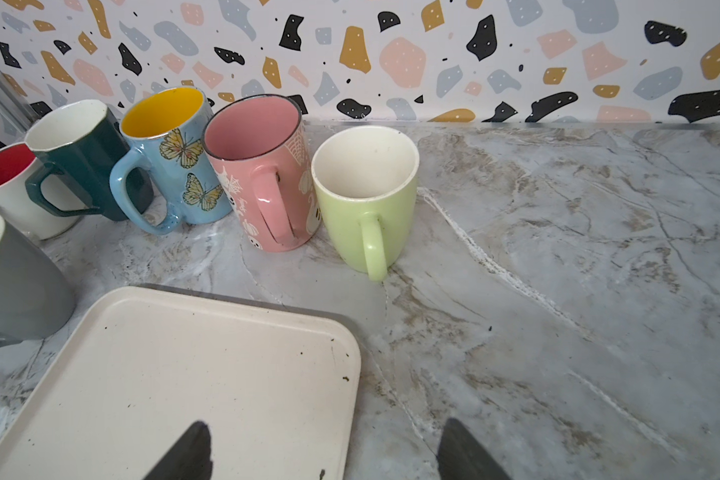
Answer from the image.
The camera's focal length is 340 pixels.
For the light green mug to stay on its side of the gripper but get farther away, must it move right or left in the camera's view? right
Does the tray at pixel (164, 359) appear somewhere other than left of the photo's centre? no
